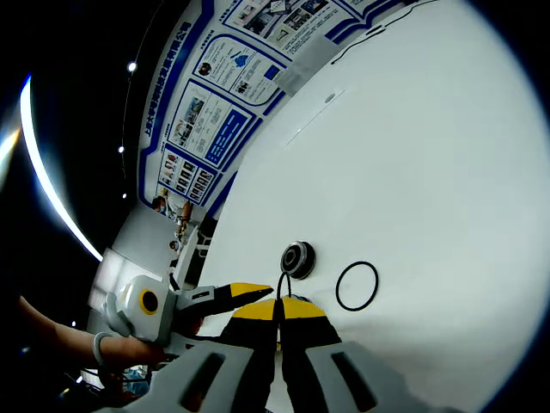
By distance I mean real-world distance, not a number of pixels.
Prompt: Kindly provide the distance between point column 133, row 246 and point column 393, row 242.
Response: It's about 192.8 inches.

Prompt: Can you tell how far point column 361, row 222 is from the camera?
Response: Approximately 6.7 inches.

Prompt: Is point column 228, row 176 nearer than 80 inches to the camera or not? Answer yes or no.
Response: no

